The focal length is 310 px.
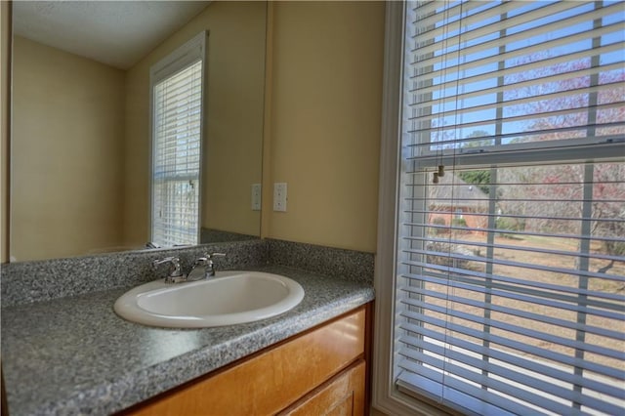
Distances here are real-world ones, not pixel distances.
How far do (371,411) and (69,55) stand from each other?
1.47m

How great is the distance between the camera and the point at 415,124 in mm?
1005

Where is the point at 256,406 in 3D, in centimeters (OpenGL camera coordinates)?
(-12, -42, -65)

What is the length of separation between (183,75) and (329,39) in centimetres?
59

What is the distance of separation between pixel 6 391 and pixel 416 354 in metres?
0.97

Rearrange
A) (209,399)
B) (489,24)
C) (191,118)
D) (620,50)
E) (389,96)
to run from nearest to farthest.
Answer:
1. (209,399)
2. (620,50)
3. (489,24)
4. (389,96)
5. (191,118)

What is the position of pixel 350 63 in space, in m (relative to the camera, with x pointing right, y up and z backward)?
(0.14, 0.52, -1.10)

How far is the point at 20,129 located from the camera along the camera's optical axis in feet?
2.56

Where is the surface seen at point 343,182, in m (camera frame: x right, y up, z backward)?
(0.11, 0.10, -1.13)

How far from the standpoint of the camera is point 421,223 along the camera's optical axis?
990mm

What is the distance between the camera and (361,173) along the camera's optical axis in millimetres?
1078

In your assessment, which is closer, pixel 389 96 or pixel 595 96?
pixel 595 96

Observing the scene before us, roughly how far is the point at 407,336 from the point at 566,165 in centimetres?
67

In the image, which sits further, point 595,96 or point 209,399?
point 595,96

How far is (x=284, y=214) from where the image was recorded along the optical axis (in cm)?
132

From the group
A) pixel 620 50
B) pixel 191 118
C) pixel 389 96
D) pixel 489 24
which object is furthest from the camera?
pixel 191 118

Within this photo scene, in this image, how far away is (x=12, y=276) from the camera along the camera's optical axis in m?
0.73

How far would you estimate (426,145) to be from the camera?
0.97 m

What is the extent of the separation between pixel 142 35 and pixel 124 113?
0.93 ft

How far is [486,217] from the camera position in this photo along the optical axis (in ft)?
2.83

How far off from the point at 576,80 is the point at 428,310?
28.5 inches

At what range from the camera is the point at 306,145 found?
1.24 metres

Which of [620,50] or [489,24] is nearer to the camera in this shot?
[620,50]
